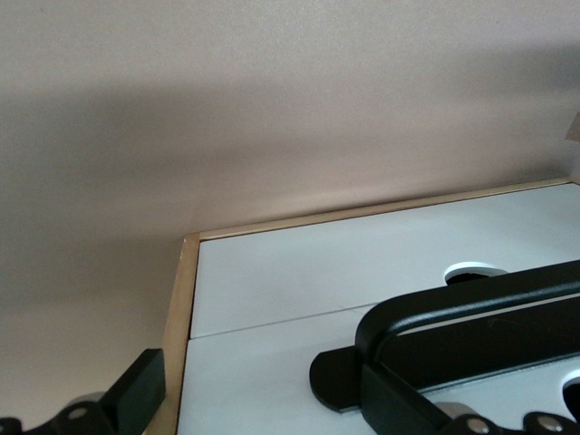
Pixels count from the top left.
Tell me how the hand must move, in its own frame, to be at the handle near (471, 330). 0.088 m to the right, then 0.016 m up, then 0.012 m back
